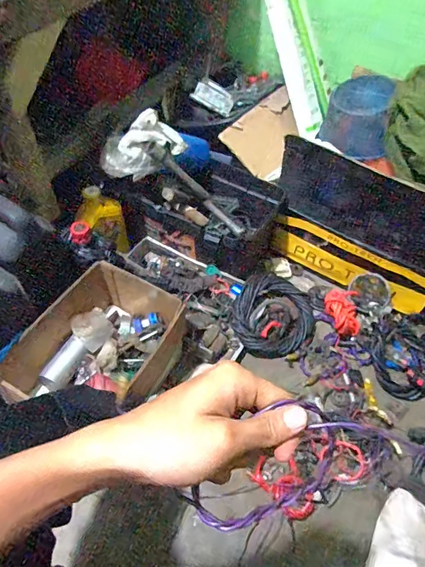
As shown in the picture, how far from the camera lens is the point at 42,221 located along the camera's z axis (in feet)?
2.457

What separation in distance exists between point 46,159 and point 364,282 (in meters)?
0.716

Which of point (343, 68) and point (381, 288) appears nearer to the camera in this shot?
point (381, 288)

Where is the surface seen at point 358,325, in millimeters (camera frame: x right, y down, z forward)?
(323, 93, 874)

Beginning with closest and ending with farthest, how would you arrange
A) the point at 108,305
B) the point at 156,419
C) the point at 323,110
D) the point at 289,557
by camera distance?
the point at 156,419
the point at 289,557
the point at 108,305
the point at 323,110

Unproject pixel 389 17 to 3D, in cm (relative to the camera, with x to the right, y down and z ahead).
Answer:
(40.3, -60.6, 90.0)

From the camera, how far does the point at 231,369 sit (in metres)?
0.248

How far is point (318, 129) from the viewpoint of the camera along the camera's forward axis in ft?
3.150

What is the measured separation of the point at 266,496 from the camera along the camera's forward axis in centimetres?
68.0

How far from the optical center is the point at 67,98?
710 mm

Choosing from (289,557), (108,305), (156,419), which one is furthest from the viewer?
(108,305)

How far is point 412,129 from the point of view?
0.795 meters

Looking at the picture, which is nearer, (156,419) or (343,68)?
(156,419)

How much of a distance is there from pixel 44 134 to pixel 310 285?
66.1 cm

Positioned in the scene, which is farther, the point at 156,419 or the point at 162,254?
the point at 162,254

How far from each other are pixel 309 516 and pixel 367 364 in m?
0.327

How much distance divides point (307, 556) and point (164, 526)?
0.236 meters

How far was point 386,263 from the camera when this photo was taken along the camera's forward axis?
0.881 metres

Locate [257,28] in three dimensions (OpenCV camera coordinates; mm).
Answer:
(112, -633, 980)

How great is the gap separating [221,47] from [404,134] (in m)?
0.490

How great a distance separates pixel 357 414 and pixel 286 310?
9.85 inches

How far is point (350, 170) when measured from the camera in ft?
2.848

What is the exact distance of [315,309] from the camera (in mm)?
928
